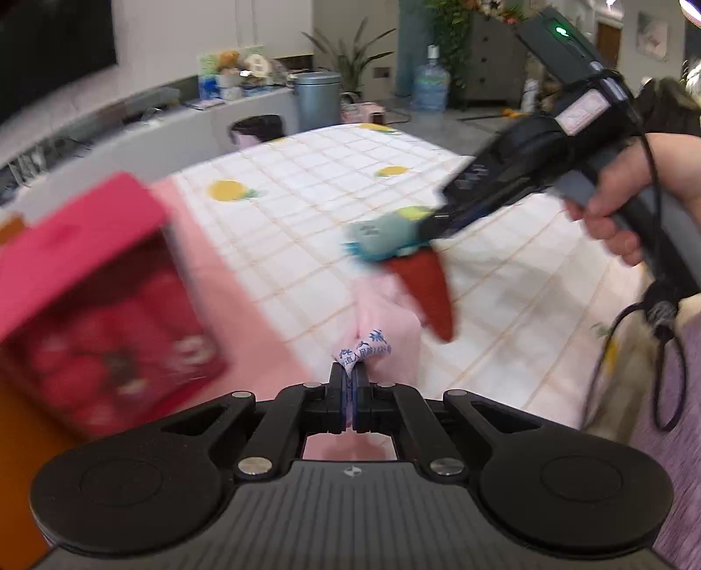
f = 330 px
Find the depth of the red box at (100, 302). 12.2 centimeters
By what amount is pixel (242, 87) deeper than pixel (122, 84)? 35.7 centimeters
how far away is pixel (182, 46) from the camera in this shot 117.1 centimeters
